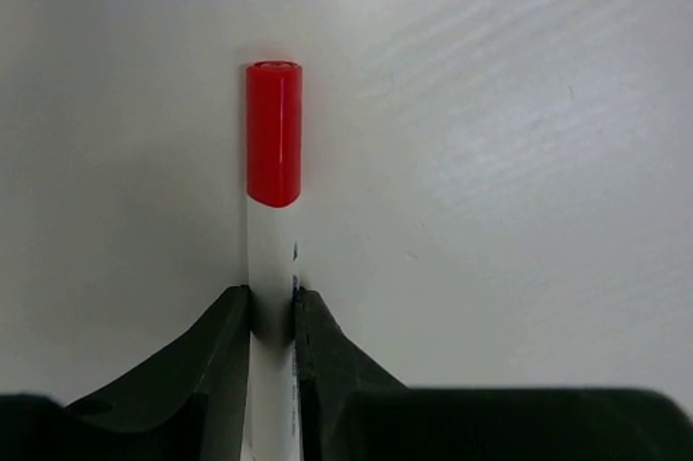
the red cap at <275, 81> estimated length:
32 mm
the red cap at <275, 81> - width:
11 mm
